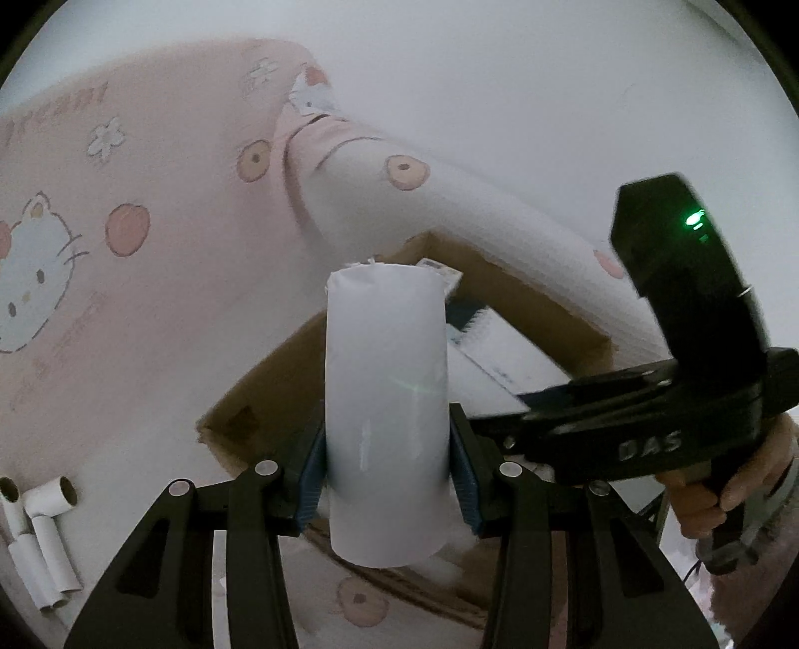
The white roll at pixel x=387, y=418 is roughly 4 cm across.
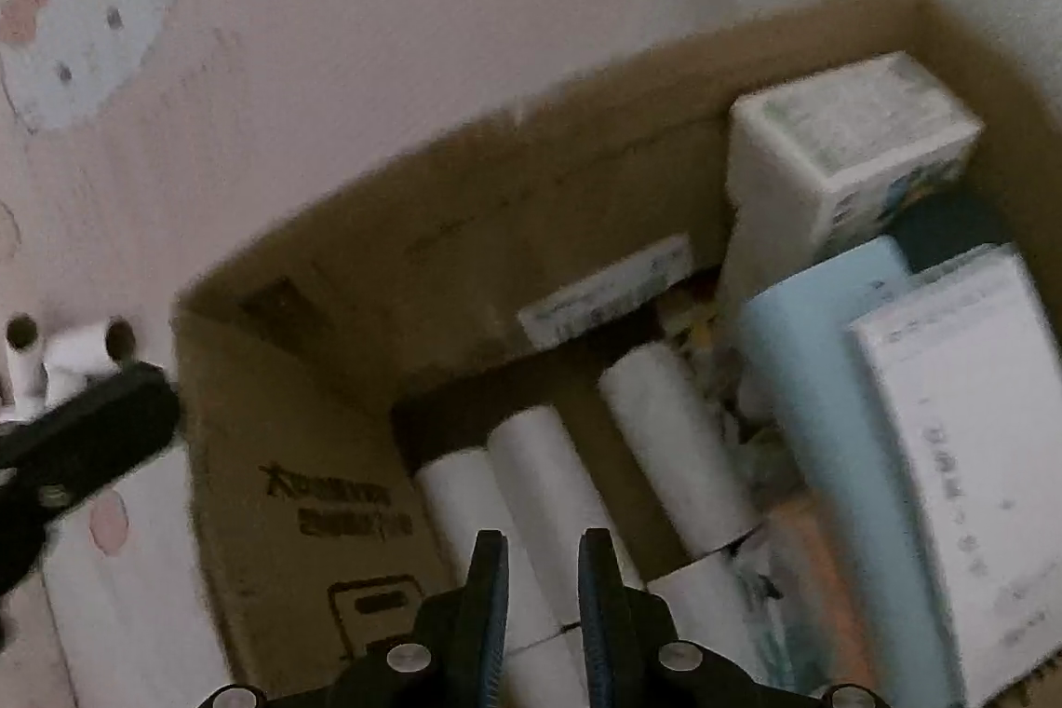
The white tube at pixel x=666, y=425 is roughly 4 cm across.
